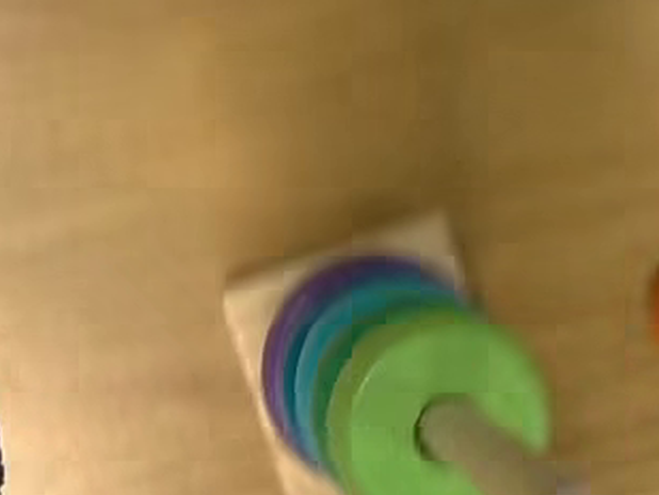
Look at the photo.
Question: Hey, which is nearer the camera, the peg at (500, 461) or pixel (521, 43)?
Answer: The peg at (500, 461).

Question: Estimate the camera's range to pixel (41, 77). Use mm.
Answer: 299 millimetres.

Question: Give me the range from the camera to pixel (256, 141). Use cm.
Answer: 31.1 centimetres.

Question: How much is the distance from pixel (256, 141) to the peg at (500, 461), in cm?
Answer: 18.3 centimetres.

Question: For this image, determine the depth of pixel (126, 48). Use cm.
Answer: 30.3 centimetres.

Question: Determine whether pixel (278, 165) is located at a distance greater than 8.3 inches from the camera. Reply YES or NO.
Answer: YES.

